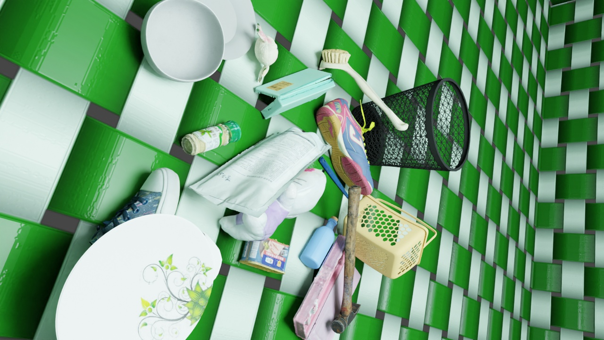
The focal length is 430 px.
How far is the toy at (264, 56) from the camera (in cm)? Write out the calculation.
Edges: (256, 24), (262, 81)
Physical size ≈ 11.5 cm
Size in pixels = √((262 − 256)² + (81 − 24)²) = 57 px
Depth = focal length × physical size / size in pixels = 430 × 11.5 / 57 = 86.8 cm
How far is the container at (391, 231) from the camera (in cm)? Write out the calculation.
Edges: (360, 199), (430, 242)
Physical size ≈ 19.9 cm
Size in pixels = √((430 − 360)² + (242 − 199)²) = 82 px
Depth = focal length × physical size / size in pixels = 430 × 19.9 / 82 = 104.4 cm
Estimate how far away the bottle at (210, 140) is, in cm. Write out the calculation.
Edges: (182, 147), (240, 128)
Physical size ≈ 11.0 cm
Size in pixels = √((240 − 182)² + (147 − 128)²) = 61 px
Depth = focal length × physical size / size in pixels = 430 × 11.0 / 61 = 77.5 cm
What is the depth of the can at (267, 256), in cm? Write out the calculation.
Edges: (243, 247), (286, 260)
Physical size ≈ 9.0 cm
Size in pixels = √((286 − 243)² + (260 − 247)²) = 45 px
Depth = focal length × physical size / size in pixels = 430 × 9.0 / 45 = 86.0 cm
